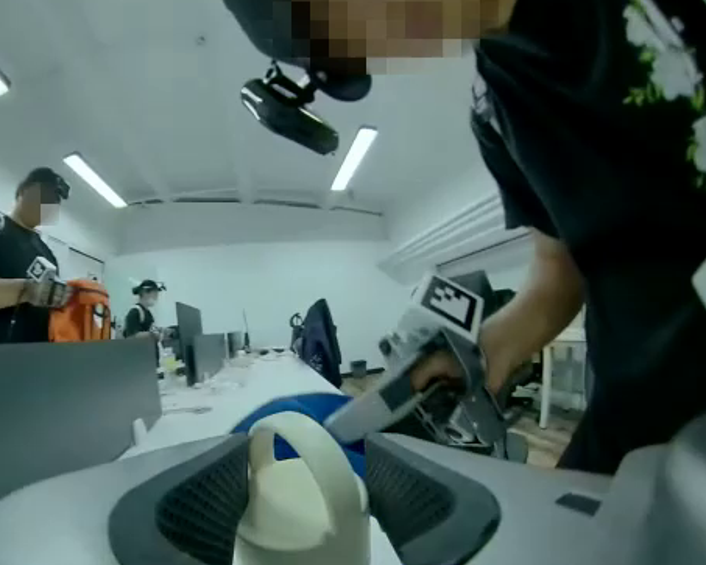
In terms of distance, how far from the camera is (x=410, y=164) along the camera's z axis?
132.45 inches

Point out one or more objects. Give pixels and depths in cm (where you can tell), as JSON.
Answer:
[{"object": "cloth", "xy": [329, 408], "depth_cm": 15.6}, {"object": "container", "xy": [303, 551]}]

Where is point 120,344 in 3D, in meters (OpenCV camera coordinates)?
(-0.477, 0.112, 0.327)

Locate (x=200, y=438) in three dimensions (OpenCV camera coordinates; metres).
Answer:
(-0.336, 0.348, 0.379)

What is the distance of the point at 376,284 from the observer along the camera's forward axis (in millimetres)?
4155

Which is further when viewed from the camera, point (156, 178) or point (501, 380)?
point (156, 178)

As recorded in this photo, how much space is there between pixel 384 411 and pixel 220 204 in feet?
13.92

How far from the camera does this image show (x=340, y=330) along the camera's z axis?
12.171 ft

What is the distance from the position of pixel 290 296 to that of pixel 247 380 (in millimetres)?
2643

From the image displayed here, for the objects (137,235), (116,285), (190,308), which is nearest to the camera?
(190,308)

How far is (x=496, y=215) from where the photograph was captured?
2380mm

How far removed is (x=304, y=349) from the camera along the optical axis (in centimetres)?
144.2

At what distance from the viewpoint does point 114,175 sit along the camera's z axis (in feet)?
7.17

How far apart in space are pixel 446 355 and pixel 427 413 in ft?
0.17

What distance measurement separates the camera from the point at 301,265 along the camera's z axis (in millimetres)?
3738

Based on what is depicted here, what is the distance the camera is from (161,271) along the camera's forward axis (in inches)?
112.36

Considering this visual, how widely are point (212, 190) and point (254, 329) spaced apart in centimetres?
215.3

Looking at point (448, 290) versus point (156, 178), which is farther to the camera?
point (156, 178)
